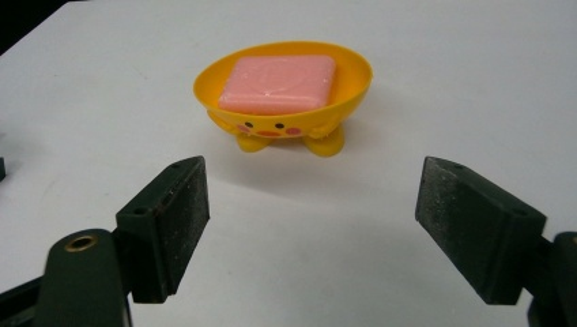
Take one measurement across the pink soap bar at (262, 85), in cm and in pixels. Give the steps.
Real size ≈ 7.5 cm
Edge pixels: (223, 85), (331, 85)
Size in pixels = 331 - 223 = 108 px
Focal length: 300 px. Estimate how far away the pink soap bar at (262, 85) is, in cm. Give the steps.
Depth = focal length * real size / size in pixels = 300 * 7.5 / 108 = 20.8 cm
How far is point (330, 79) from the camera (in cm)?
19.5
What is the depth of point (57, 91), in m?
0.372
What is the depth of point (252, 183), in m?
0.225
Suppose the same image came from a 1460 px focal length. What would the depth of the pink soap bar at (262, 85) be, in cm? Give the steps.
Depth = focal length * real size / size in pixels = 1460 * 7.5 / 108 = 101.4 cm
